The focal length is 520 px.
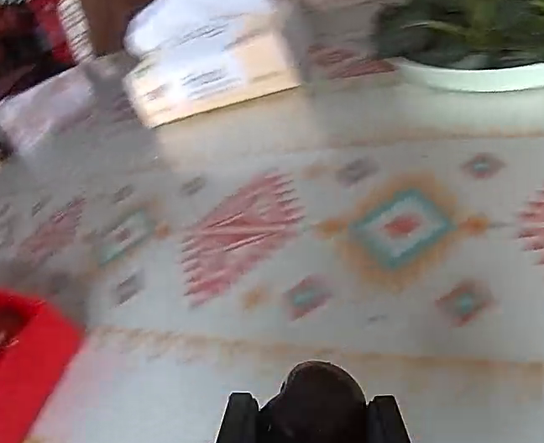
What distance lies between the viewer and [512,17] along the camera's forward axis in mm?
253

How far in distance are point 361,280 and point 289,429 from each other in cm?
12.3

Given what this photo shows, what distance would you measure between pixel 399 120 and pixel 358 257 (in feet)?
0.377

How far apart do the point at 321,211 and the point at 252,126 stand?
129mm

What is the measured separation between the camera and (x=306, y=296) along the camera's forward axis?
22.8 cm

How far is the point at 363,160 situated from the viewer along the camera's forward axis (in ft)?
0.950

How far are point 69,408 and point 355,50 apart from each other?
0.346m

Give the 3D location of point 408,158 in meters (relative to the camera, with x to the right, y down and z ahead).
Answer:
(0.074, -0.035, 0.275)

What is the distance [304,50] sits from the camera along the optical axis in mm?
431

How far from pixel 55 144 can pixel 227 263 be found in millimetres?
378

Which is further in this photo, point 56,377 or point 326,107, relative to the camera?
point 326,107

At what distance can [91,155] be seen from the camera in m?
0.471

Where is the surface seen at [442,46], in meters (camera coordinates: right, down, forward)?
(0.106, -0.113, 0.303)

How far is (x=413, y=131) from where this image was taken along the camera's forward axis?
294mm

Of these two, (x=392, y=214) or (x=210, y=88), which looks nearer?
(x=392, y=214)

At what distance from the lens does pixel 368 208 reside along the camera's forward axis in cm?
25.7

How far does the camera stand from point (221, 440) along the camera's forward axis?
0.311 feet

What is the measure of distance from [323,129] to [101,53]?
2.725ft

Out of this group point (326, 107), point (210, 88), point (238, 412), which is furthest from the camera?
point (210, 88)

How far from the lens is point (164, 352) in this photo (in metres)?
0.236

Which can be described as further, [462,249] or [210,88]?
[210,88]

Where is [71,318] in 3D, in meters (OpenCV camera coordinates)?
(-0.120, 0.055, 0.289)

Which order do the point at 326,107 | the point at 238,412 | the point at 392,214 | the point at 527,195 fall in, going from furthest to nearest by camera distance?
the point at 326,107 > the point at 392,214 > the point at 527,195 > the point at 238,412
